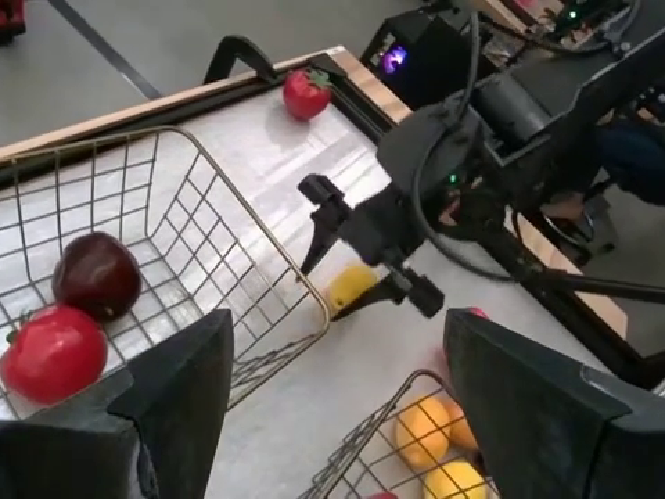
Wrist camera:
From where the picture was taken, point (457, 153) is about thirty-four centimetres away.
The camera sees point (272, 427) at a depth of forty-one centimetres.
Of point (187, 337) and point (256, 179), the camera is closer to point (187, 337).
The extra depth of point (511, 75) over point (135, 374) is thirty-two centimetres.
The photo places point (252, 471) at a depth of thirty-eight centimetres.
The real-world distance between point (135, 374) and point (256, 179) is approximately fifty-three centimetres.
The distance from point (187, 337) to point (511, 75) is thirty-nine centimetres.
